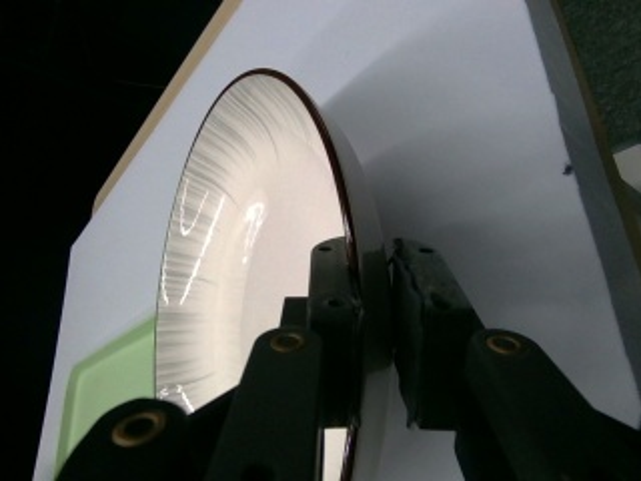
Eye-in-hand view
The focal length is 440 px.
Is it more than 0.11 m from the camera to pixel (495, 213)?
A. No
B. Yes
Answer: B. Yes
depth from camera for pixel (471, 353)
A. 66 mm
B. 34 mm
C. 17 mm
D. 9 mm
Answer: A. 66 mm
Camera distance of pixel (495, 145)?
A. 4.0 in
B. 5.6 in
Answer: B. 5.6 in
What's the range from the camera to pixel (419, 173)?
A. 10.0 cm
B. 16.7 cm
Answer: B. 16.7 cm
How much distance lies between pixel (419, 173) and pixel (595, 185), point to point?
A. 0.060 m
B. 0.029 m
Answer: A. 0.060 m
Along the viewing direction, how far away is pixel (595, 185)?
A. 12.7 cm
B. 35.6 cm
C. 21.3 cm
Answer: A. 12.7 cm
